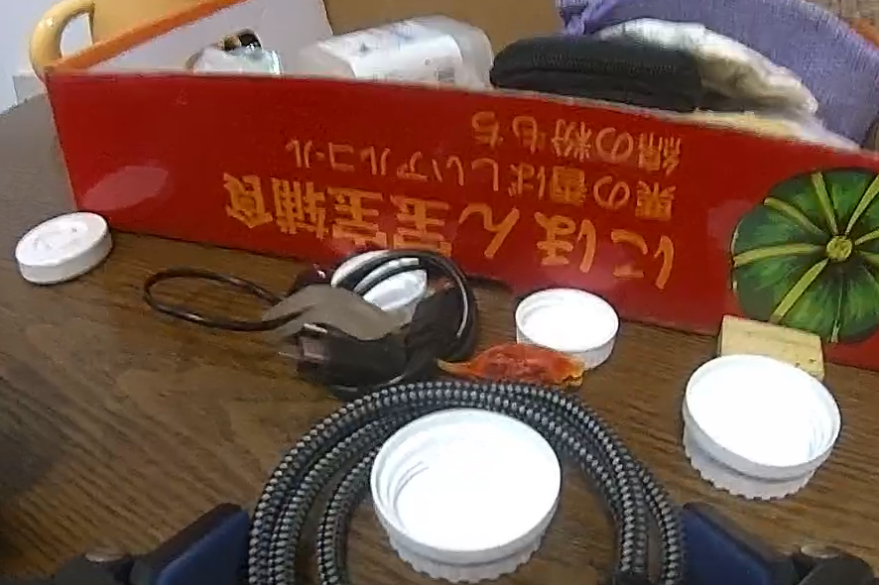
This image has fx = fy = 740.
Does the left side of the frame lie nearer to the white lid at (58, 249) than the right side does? yes
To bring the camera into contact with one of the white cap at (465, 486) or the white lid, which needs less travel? the white cap
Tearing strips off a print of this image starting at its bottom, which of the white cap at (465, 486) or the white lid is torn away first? the white cap
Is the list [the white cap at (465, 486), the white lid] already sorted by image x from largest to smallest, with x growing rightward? yes
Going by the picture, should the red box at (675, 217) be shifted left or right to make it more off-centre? right
